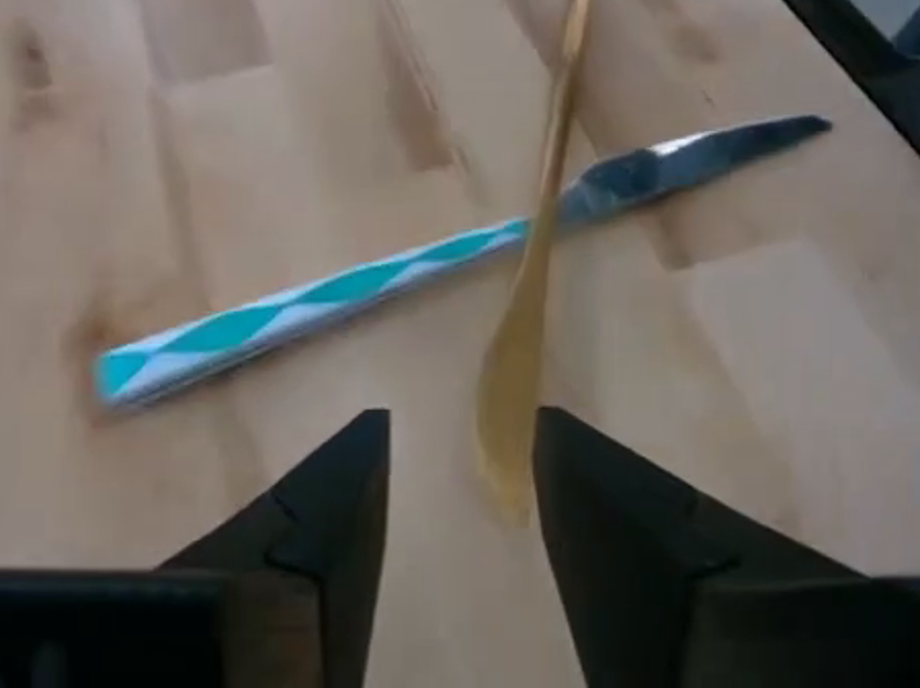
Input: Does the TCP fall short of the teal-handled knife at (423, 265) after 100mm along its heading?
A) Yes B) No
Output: B)
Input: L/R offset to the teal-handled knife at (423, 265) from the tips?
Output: Left by 7mm
